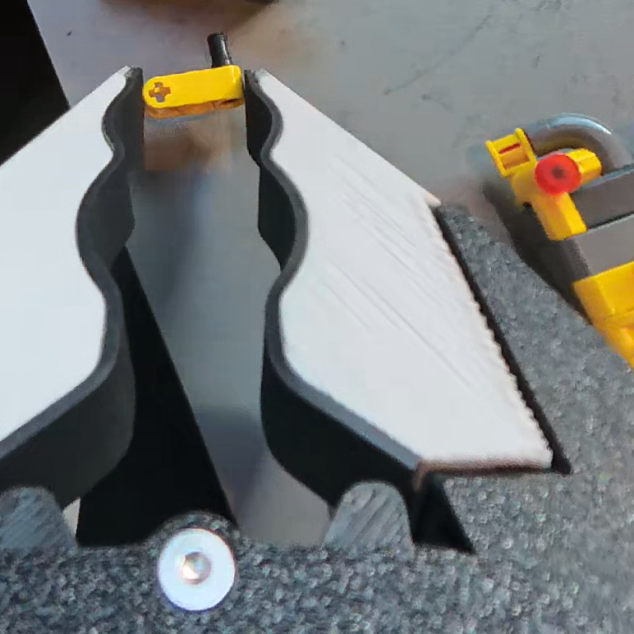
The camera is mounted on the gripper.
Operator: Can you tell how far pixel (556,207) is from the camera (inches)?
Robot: 5.5 inches or so.
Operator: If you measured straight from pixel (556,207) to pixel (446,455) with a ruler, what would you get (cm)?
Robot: Roughly 8.4 centimetres in a straight line.
